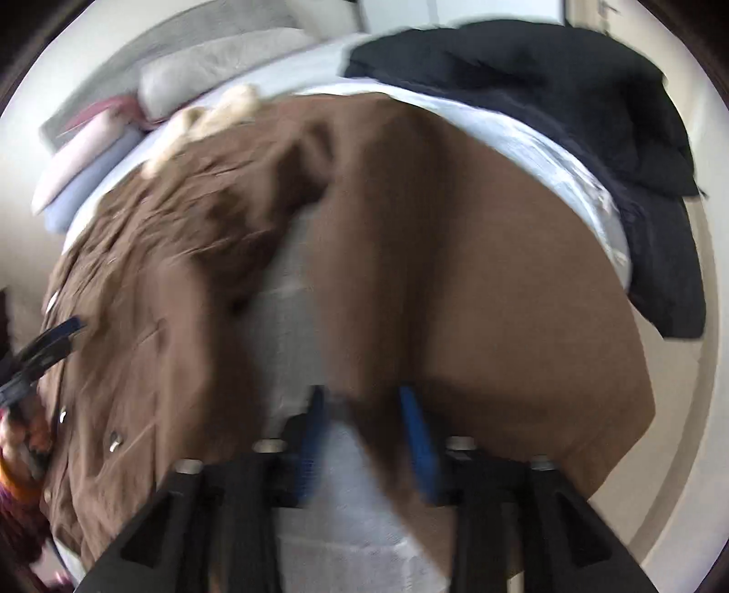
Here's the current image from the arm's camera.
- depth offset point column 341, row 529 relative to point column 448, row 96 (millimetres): -109
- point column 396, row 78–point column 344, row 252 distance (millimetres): 308
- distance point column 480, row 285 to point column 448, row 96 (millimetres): 242
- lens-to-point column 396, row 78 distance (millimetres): 261
